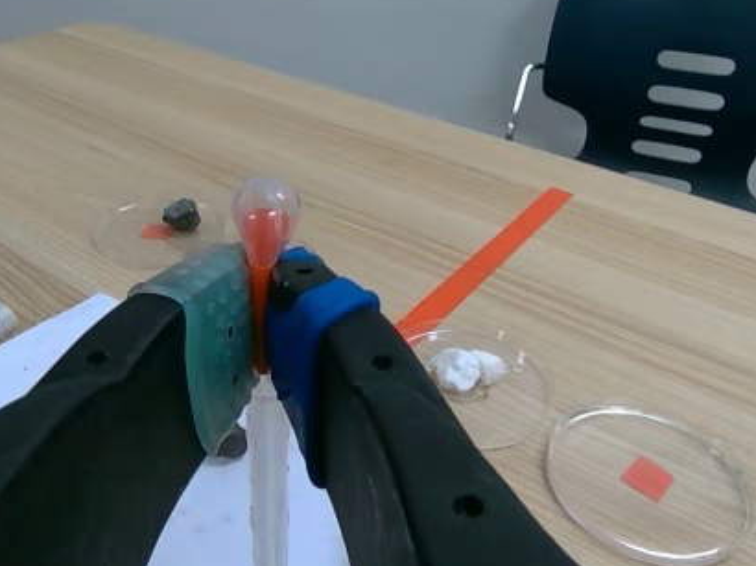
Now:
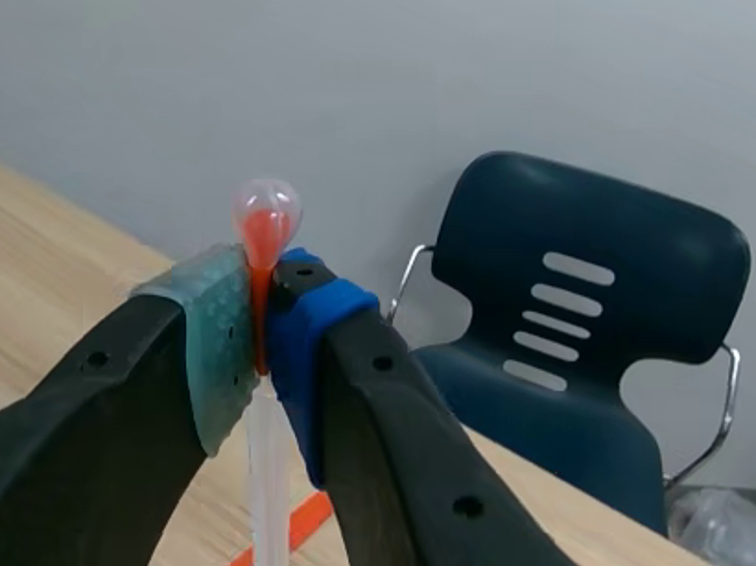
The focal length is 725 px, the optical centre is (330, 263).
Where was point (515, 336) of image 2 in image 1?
[633, 146]
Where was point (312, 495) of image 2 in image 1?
[497, 232]
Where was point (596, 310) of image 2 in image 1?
[718, 103]
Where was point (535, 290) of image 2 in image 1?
[652, 93]
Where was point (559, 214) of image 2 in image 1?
[672, 9]
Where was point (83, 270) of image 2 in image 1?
[238, 96]
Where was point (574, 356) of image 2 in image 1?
[697, 157]
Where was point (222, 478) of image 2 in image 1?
[414, 227]
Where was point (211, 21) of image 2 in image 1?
out of view
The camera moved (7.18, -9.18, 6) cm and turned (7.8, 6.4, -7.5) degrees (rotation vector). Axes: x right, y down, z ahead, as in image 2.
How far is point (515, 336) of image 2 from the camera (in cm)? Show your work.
Same point in image 1: (633, 146)
Lens distortion: small
With the camera's turn undone = (633, 146) rotated by (-7.8, -6.4, 7.5) degrees = (545, 281)
Disparity in y = 281 - 336 = -55 px
Pixels from centre = 281 - 263 = 18 px
Depth = (focal length * move down - pixels from centre * move ahead) / disparity = (725 * (-9.18) - 18 * 6) / (-55) = (-6655.5 - 108) / (-55) = -6763.5 / (-55) = 123.0 cm
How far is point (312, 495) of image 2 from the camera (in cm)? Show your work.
Same point in image 1: (497, 232)
Lens distortion: small
With the camera's turn undone = (497, 232) rotated by (-7.8, -6.4, 7.5) degrees = (410, 347)
Disparity in y = 347 - 495 = -148 px
Pixels from centre = 347 - 263 = 84 px
Depth = (focal length * move down - pixels from centre * move ahead) / disparity = (725 * (-9.18) - 84 * 6) / (-148) = (-6655.5 - 504) / (-148) = -7159.5 / (-148) = 48.4 cm
